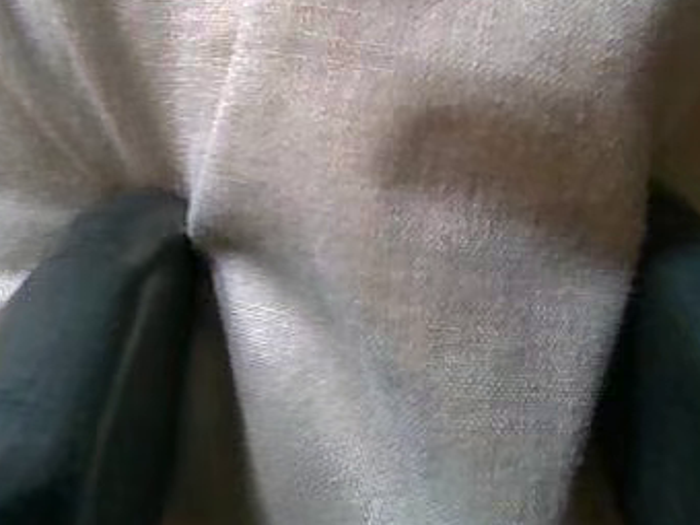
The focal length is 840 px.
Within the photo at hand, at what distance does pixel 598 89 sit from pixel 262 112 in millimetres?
30

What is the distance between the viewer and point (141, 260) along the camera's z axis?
0.07 m

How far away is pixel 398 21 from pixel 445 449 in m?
0.04

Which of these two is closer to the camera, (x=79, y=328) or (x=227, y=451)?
(x=79, y=328)

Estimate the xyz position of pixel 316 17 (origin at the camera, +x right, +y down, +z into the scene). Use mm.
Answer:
(-3, -21, 70)

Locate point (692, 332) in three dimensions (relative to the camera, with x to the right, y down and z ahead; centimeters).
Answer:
(2.6, 0.5, 6.3)

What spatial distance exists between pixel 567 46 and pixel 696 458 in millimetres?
32

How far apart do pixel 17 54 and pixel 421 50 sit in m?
0.05

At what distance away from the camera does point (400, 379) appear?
0.07m

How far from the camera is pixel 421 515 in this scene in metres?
0.08

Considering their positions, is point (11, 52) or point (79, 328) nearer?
point (79, 328)

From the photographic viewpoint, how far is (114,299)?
68mm

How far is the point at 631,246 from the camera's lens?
0.220 ft

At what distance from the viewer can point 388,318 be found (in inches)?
2.84

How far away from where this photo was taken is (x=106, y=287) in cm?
6.9

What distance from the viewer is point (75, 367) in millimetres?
62

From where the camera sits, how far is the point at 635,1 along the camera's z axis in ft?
0.20

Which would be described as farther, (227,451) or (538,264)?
(227,451)

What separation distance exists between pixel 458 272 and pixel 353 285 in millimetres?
10

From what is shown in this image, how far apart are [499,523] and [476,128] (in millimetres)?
35

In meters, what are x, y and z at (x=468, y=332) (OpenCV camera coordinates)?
(0.010, 0.006, 0.069)
